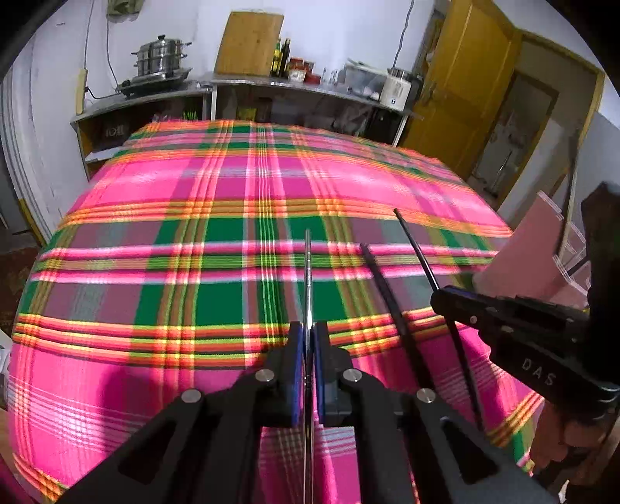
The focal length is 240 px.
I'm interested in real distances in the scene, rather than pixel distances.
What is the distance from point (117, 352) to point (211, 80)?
1099 mm

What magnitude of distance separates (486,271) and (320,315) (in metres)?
0.213

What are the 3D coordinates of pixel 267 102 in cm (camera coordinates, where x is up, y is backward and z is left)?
(94.8, -113.4, 22.7)

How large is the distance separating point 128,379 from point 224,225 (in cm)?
15.6

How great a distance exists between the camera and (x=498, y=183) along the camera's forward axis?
2639 mm

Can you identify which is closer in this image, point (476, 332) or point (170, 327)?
point (170, 327)

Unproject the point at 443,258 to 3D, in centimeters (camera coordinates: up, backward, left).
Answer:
(1.0, -24.9, -16.1)

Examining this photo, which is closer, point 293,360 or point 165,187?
point 293,360

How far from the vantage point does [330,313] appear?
17.5 centimetres

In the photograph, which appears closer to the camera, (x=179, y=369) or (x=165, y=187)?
(x=179, y=369)

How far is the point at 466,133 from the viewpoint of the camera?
128.6 cm

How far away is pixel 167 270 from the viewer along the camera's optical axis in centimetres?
16.8

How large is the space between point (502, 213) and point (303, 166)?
3.120m

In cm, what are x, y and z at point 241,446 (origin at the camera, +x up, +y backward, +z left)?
(-4.7, -4.8, 1.7)

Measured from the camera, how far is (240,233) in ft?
0.679

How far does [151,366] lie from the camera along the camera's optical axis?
0.120 m

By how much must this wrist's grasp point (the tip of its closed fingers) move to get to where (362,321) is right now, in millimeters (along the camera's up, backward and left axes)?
(-7, -46, -43)

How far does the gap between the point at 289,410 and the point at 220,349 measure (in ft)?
0.294

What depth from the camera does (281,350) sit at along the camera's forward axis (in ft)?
0.310

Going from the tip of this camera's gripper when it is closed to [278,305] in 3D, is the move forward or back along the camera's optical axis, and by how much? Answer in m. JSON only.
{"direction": "forward", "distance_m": 0.040}

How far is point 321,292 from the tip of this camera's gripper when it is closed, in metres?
0.058

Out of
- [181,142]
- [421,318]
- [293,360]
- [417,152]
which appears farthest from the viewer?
[417,152]

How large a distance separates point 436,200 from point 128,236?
0.432 meters

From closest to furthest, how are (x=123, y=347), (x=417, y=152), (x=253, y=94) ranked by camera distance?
(x=123, y=347), (x=253, y=94), (x=417, y=152)

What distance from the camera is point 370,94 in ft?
3.490

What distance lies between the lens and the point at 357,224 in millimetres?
245

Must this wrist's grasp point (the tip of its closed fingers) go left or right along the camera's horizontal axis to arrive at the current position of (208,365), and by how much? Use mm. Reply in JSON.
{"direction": "left", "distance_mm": 61}
